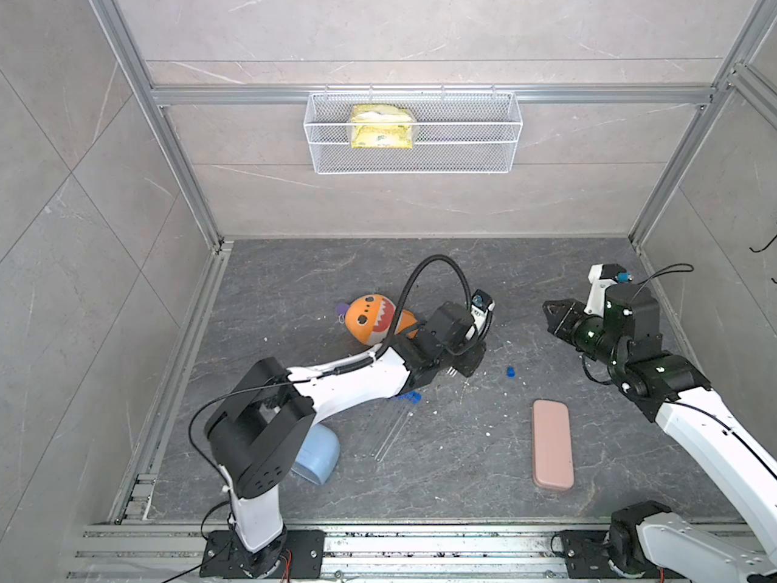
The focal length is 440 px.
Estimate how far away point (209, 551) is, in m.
0.75
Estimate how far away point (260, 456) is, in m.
0.47
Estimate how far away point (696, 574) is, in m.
0.55
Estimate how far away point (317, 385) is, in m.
0.51
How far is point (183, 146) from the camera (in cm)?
105.0
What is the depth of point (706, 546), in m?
0.54
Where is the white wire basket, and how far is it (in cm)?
(448, 140), 95.8 cm
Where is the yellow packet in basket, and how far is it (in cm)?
(390, 130), 88.2 cm
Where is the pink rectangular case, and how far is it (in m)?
(551, 470), 0.821 m
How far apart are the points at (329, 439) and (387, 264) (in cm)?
50.4
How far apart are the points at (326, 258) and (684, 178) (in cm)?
92.3
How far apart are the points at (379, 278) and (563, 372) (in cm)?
49.5
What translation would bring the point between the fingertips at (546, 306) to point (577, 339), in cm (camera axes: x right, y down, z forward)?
1.2, 4.5, -11.2
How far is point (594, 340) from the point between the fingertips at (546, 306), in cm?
15.1
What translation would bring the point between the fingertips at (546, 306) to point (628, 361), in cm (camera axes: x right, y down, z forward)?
4.2, 6.0, -21.1
